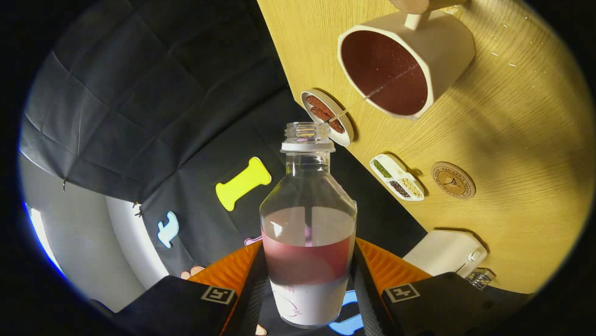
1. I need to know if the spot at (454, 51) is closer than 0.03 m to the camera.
No
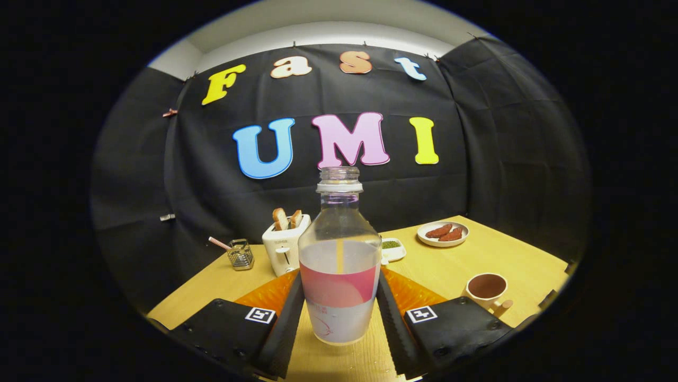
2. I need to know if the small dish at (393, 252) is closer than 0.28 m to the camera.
No
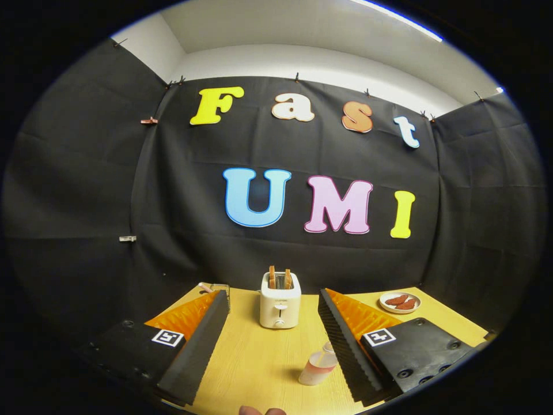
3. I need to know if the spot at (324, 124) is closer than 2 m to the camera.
Yes
